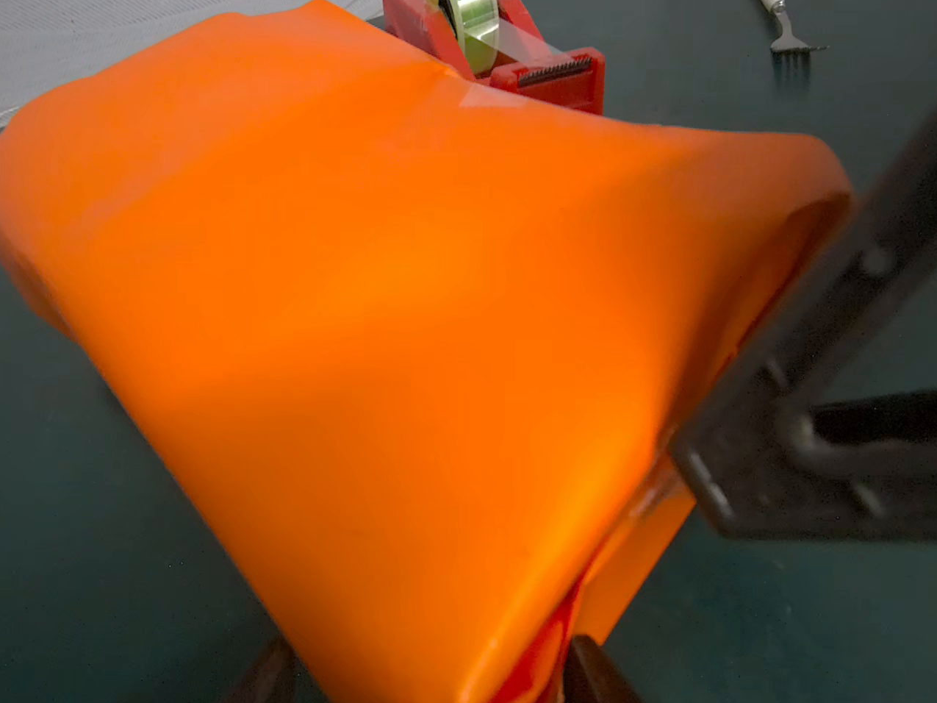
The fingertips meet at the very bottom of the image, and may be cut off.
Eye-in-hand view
Judging by eye, the red tape dispenser is 9.1 in from the camera.
Seen from the hand camera, aiming at the red tape dispenser calls for a shift up.
With respect to the fingers, the red tape dispenser is located on the right.
